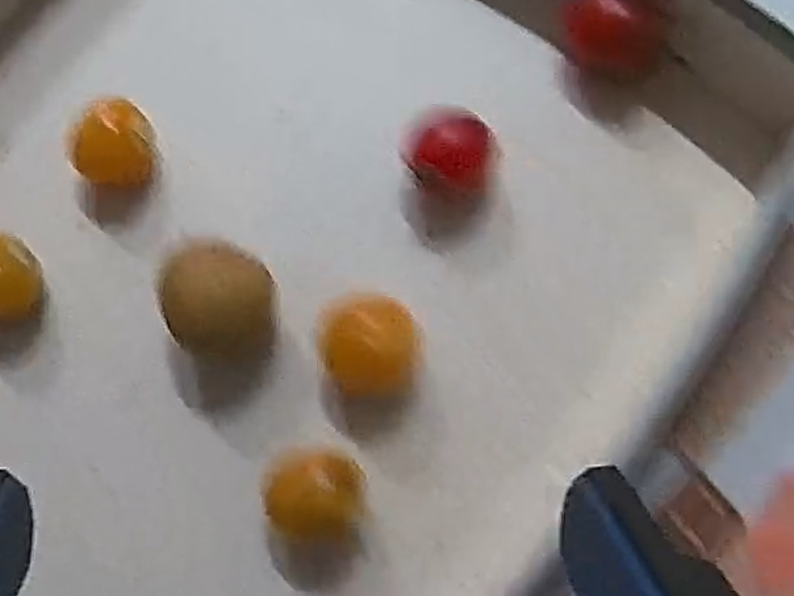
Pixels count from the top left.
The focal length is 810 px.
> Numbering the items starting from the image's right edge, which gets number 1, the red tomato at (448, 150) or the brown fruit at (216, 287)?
the red tomato
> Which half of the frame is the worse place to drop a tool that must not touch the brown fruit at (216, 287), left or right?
left
